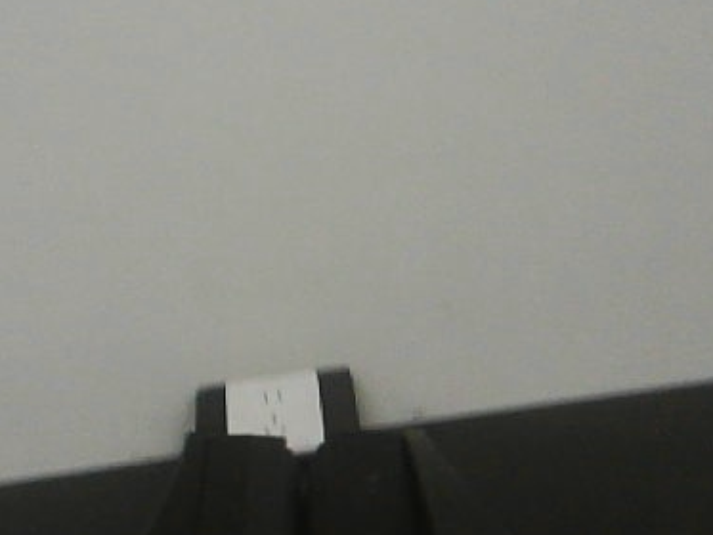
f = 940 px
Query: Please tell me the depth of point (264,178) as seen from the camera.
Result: 843 mm, roughly.
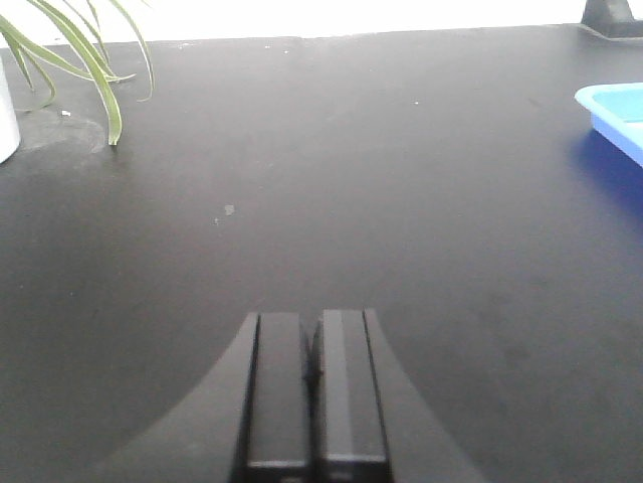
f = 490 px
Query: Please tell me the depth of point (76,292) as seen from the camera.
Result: 324 mm, roughly.
